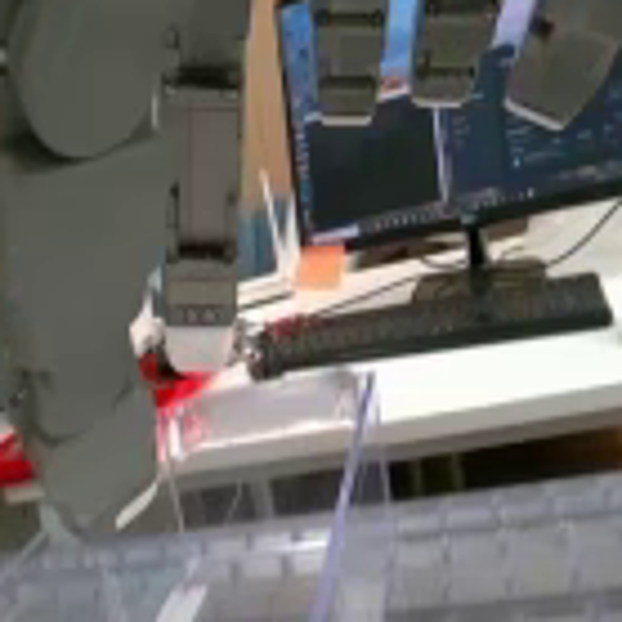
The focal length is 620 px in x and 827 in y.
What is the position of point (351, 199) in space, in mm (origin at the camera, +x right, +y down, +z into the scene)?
(64, -133, 969)

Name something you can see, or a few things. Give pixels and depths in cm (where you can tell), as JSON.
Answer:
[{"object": "clear container", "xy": [342, 512]}, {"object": "keyboard", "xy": [436, 324], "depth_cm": 77.2}]

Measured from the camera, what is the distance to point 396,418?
0.59m

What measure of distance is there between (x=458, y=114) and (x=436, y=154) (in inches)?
2.14

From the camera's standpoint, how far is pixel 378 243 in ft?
3.14

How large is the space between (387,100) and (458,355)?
14.60 inches

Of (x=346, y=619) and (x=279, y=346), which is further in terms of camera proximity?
(x=279, y=346)

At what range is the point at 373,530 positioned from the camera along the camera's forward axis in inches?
8.45

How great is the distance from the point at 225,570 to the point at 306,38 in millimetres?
821

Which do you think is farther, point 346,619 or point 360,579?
point 360,579

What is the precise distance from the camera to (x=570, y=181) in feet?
2.83

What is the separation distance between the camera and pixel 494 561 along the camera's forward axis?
0.824ft

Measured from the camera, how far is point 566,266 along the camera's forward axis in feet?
3.13

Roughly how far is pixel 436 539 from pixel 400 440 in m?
0.31

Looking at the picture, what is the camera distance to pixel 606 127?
844 millimetres

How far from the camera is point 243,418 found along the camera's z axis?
286 millimetres

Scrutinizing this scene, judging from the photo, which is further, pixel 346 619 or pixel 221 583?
pixel 221 583

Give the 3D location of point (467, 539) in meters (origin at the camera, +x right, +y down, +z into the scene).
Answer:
(0.069, 0.076, 0.269)
